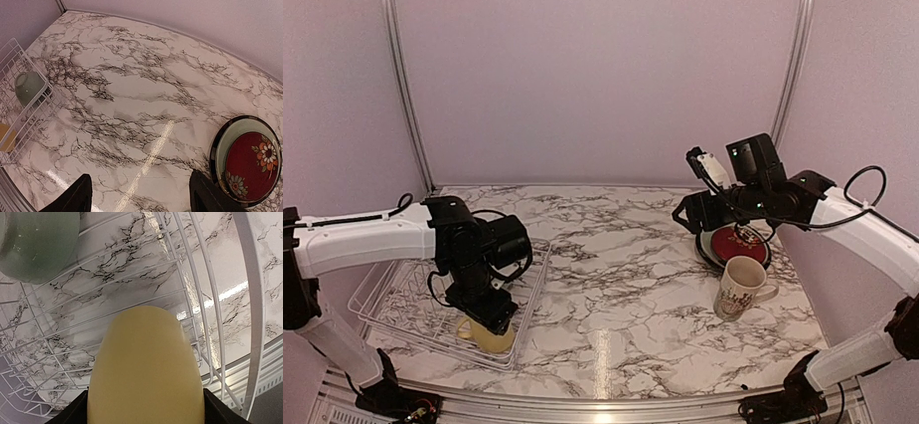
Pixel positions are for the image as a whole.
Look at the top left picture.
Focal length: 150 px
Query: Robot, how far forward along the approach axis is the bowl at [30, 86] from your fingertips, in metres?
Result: 0.291
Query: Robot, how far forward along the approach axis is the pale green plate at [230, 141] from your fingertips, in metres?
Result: 0.161
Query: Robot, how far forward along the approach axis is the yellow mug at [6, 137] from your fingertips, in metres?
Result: 0.137
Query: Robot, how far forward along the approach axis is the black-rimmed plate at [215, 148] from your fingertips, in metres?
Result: 0.157
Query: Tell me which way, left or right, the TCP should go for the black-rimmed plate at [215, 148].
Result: right
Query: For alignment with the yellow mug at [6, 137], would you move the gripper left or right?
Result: left
